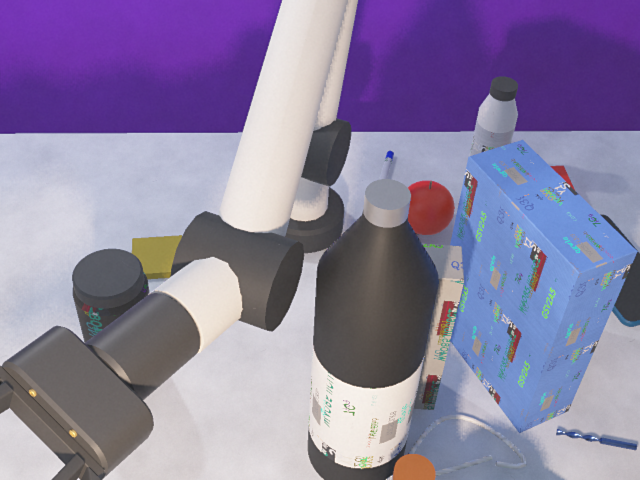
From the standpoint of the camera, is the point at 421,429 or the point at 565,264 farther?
the point at 421,429

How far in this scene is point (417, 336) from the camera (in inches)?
24.29

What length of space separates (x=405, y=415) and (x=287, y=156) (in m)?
0.229

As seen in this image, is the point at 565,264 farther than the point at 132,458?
No

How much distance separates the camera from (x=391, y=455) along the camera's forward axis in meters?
0.727

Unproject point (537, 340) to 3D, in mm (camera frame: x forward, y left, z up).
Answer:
(725, -183, -84)

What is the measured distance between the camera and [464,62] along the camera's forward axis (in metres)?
1.245

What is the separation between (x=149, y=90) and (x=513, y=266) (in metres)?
0.707

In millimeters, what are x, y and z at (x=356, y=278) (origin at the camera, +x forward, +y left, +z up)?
(584, -25, -26)

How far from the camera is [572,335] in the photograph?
0.712 m

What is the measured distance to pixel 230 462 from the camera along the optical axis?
76.9 centimetres

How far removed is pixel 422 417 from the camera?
0.810 metres

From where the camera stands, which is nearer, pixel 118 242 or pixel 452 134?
pixel 118 242

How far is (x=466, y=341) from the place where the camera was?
0.842 meters

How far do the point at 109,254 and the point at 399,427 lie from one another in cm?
29.2

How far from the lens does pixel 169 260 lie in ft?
3.038

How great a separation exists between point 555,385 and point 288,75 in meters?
0.360
